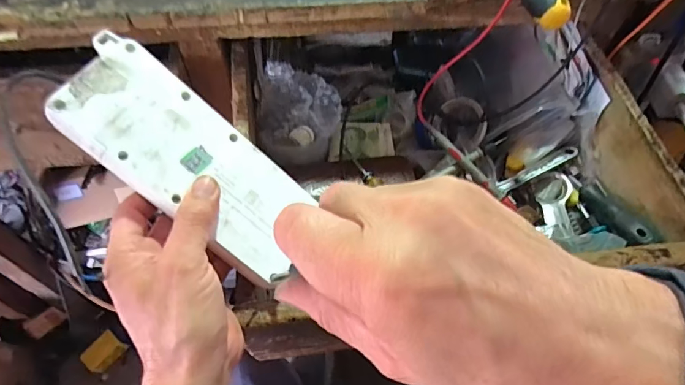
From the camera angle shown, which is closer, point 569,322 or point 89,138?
point 569,322

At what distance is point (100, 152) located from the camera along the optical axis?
268 millimetres

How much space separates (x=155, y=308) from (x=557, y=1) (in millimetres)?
362

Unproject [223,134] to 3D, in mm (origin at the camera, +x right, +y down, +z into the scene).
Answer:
(-83, -41, 301)

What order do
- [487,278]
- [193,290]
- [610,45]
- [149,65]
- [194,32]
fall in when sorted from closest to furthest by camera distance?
[487,278], [193,290], [149,65], [194,32], [610,45]

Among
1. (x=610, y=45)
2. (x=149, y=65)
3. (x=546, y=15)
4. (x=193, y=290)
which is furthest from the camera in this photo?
(x=610, y=45)

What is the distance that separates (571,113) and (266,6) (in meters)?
0.33

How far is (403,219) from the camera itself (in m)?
0.15

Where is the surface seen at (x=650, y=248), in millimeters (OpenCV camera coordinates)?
(242, 44, 337)

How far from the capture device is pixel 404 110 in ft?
1.60

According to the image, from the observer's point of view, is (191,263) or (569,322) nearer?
(569,322)

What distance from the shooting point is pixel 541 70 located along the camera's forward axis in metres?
0.48

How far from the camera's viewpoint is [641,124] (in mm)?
409

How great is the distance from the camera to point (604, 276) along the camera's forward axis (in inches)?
6.58

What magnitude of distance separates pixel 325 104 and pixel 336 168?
0.07 m

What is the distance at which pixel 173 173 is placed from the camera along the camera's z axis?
0.925 feet

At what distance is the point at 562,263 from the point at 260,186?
20.4 cm

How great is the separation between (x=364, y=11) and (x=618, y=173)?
305mm

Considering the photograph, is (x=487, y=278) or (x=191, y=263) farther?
(x=191, y=263)

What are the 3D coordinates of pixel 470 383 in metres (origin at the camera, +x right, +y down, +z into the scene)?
(0.045, 0.067, 0.151)

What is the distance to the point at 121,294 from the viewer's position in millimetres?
251

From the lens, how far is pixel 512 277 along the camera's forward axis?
0.15 metres

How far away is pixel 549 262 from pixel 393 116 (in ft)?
1.18
